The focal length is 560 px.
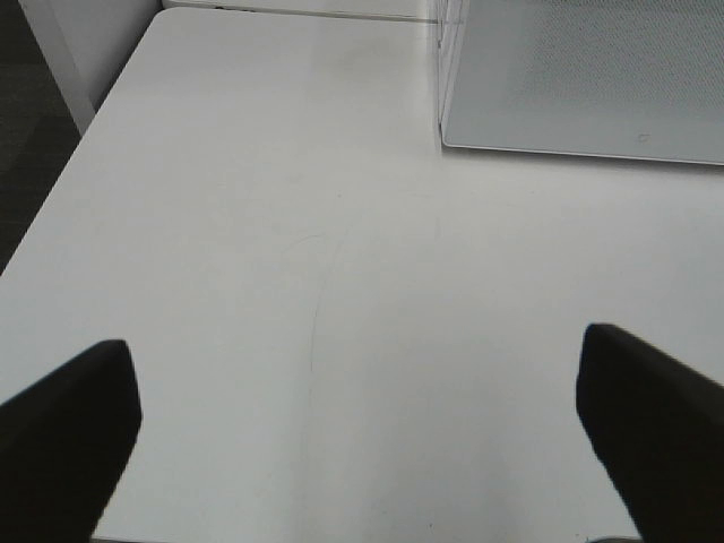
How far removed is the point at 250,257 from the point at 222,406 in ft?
0.425

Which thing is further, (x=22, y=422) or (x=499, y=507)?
(x=499, y=507)

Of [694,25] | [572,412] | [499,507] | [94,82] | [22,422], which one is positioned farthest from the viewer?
[94,82]

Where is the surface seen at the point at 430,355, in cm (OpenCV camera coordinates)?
(5.1, 7.9, 40.2)

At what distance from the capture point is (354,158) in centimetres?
54.6

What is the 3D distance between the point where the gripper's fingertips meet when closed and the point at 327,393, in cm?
27.0

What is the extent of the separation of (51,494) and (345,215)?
1.347 ft

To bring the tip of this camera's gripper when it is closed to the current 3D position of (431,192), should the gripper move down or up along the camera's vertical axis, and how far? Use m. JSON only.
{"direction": "up", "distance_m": 0.081}

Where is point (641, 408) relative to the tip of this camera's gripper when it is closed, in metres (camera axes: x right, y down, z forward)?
(0.050, -0.003, -0.022)

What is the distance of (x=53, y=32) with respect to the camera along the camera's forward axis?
57.2cm

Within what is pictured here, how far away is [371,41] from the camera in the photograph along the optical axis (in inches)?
27.53

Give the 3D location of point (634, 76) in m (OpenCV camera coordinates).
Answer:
(0.230, -0.143, 0.473)

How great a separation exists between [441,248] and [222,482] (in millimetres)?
245

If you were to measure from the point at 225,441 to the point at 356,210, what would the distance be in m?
0.225

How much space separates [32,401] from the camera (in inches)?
3.63

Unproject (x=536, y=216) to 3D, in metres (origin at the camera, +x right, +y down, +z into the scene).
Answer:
(0.156, -0.027, 0.493)

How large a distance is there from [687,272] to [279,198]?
1.139ft

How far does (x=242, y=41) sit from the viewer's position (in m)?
0.690

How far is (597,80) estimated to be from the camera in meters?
0.480

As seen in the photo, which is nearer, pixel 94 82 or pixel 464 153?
pixel 464 153

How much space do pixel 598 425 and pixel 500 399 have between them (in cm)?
28.0

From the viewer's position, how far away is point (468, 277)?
0.450 meters

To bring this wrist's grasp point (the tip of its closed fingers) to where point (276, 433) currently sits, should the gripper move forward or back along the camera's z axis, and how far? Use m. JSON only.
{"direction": "forward", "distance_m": 0.240}

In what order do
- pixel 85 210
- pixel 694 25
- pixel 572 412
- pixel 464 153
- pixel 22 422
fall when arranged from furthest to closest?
pixel 464 153 > pixel 85 210 > pixel 694 25 > pixel 572 412 > pixel 22 422

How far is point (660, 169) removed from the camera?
539 mm

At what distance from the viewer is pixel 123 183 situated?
514mm

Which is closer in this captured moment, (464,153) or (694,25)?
(694,25)
